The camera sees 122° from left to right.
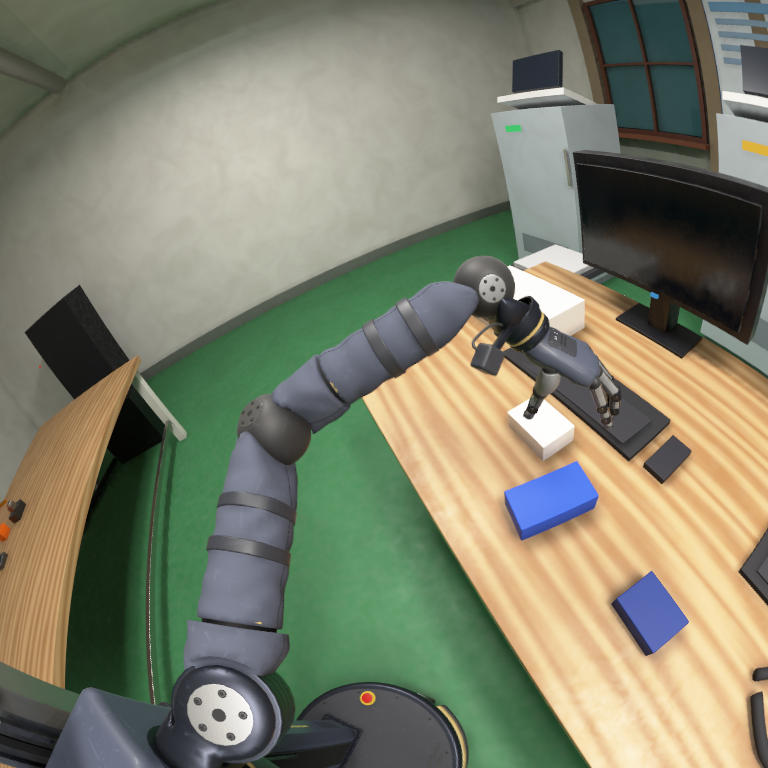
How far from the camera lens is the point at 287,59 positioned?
2553 mm

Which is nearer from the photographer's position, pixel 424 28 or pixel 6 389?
pixel 424 28

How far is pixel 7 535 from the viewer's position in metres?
1.058

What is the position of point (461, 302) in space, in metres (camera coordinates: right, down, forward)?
(0.082, -0.086, 0.369)

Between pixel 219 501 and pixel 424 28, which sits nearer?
pixel 219 501

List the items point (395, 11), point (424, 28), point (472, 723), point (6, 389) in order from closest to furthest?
point (472, 723) < point (395, 11) < point (424, 28) < point (6, 389)

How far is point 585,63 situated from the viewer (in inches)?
97.56

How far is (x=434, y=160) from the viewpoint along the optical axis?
3719mm

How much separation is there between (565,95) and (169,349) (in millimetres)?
4506

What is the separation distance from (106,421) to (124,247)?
8.277ft

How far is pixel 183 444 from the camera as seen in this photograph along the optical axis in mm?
2486

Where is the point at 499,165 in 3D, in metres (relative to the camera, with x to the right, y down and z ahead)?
(1.532, -2.899, 4.000)

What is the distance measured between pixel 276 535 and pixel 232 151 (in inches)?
153.89

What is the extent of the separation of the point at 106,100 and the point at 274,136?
77.20 inches

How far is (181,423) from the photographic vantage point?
2.728 m

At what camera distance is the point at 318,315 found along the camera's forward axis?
3.399 m

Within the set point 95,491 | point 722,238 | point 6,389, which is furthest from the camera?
point 6,389

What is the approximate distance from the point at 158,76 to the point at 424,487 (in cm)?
429.6

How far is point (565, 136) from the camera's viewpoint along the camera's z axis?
5.377 feet

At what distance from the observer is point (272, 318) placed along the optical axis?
147.22 inches

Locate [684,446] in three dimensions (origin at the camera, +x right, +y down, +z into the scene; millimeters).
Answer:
(635, 132, 567)

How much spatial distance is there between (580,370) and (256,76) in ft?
13.452

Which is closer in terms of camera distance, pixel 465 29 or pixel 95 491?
pixel 95 491
